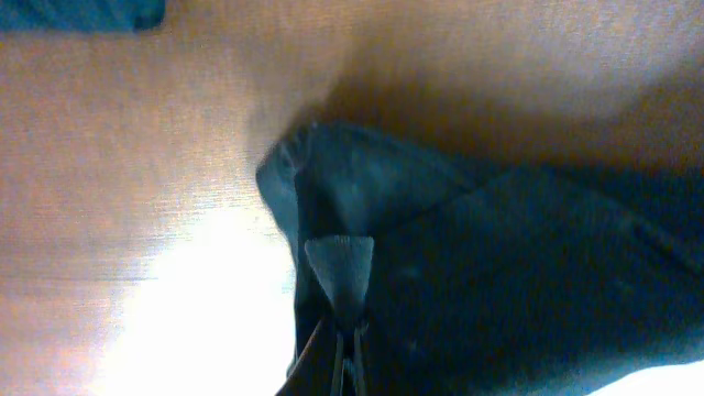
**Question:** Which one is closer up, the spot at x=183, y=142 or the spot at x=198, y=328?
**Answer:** The spot at x=183, y=142.

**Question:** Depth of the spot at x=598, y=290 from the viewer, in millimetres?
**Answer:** 191 mm.

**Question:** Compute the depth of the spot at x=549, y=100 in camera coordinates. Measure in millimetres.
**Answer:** 168 mm.

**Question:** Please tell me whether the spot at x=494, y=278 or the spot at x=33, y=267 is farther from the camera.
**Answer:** The spot at x=33, y=267.

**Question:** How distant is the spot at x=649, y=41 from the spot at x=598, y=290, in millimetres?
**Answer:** 124 mm.

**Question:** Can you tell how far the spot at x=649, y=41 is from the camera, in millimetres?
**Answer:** 154 mm.

